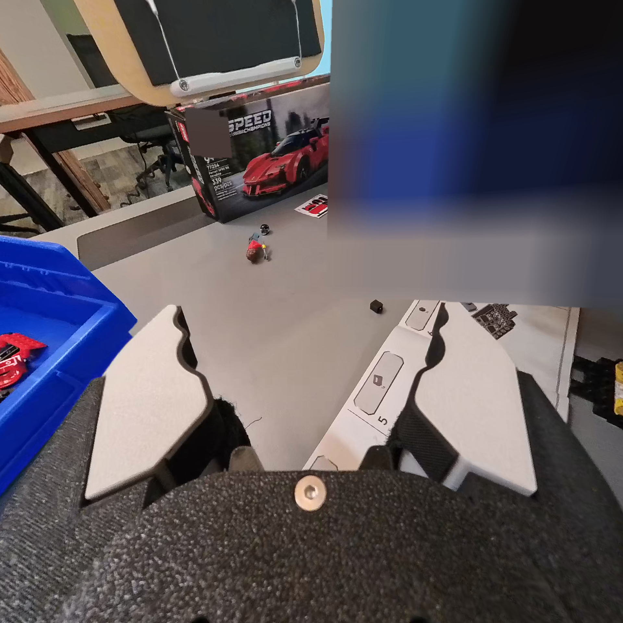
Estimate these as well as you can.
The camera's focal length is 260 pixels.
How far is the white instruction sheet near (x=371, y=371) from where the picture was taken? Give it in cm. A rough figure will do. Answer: about 22 centimeters
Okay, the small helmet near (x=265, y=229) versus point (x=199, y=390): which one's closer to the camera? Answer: point (x=199, y=390)
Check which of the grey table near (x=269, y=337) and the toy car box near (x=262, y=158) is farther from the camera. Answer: the toy car box
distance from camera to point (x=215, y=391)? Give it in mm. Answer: about 222 millimeters
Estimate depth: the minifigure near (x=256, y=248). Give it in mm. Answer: about 336 millimeters
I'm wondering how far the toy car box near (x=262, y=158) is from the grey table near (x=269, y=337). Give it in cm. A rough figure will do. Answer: about 29 centimeters
